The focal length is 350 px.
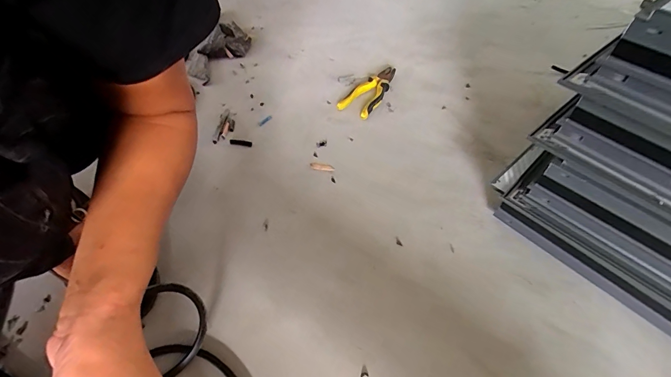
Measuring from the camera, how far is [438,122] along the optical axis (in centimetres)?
71.6

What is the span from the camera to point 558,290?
469 mm

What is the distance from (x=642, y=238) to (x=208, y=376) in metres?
0.508

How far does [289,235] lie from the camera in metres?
0.522

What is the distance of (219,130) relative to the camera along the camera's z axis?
25.90 inches

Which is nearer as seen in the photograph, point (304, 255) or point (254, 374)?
point (254, 374)

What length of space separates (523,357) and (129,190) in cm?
45.5

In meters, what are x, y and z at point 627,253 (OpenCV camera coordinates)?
(0.342, 0.076, 0.409)

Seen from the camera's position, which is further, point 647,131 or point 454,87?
point 454,87

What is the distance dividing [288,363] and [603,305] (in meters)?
0.412

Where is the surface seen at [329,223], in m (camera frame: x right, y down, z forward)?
(-0.009, 0.055, 0.541)

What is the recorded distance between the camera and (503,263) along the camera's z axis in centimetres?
49.3

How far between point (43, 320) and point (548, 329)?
0.623 m

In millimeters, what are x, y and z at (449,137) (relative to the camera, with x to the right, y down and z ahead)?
(227, -101, 692)

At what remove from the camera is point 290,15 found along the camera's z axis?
3.381 feet

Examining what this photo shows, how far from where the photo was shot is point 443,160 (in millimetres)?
637

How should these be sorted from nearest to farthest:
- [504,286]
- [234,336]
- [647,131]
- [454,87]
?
1. [647,131]
2. [234,336]
3. [504,286]
4. [454,87]

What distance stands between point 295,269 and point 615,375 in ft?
1.318

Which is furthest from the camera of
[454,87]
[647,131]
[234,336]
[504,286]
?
[454,87]

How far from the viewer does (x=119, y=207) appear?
0.275 meters

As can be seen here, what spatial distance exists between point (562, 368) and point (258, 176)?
0.499 m

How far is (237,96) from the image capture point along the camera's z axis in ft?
2.408

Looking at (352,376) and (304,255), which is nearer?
(352,376)
